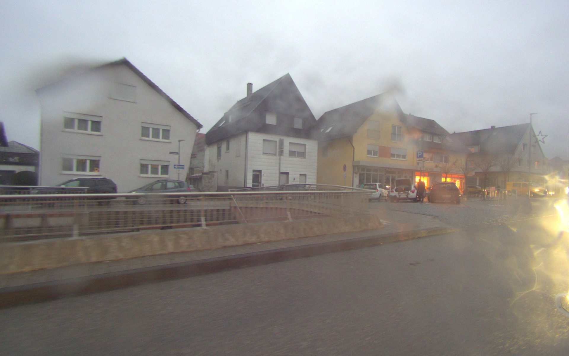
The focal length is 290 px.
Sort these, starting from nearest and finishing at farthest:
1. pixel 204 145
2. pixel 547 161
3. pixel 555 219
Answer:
pixel 555 219, pixel 204 145, pixel 547 161

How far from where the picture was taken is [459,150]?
44815mm

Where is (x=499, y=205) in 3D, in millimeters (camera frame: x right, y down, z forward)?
(11398, 1308, 15639)

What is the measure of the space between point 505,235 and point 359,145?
1090 inches

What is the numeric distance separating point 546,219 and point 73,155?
26336mm

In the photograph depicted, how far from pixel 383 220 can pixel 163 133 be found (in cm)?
2041

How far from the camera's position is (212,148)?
37812 millimetres

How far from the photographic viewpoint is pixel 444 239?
724 centimetres

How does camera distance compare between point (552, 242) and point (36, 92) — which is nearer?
point (552, 242)

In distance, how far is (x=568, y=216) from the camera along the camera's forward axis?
40.7 ft

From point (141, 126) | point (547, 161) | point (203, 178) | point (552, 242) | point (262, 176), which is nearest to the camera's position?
point (552, 242)

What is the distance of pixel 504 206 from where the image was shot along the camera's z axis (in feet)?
50.3

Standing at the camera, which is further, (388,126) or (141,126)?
(388,126)

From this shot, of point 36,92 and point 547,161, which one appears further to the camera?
point 547,161

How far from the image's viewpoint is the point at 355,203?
27.9ft

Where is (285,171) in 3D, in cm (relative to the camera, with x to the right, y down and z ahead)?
(-11, -85, 3144)

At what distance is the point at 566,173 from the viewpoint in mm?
67656

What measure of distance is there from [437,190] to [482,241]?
1350cm

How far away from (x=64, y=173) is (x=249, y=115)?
15514 millimetres

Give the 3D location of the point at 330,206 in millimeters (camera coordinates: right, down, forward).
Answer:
(1389, 801, 9226)

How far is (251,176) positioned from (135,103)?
11725 mm

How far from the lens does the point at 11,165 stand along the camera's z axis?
2165cm

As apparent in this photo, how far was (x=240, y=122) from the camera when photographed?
96.5 feet
